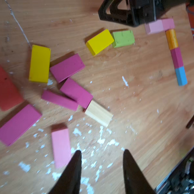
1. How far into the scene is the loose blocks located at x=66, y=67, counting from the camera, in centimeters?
Approximately 20.3 cm
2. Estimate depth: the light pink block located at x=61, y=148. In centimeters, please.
Approximately 19.8 cm
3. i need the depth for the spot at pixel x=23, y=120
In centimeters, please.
Approximately 17.7 cm
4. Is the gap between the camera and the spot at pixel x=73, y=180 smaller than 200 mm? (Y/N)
Y
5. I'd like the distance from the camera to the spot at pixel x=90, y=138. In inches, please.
Approximately 9.1 in
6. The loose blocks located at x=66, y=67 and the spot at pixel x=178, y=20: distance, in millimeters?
Approximately 428 mm
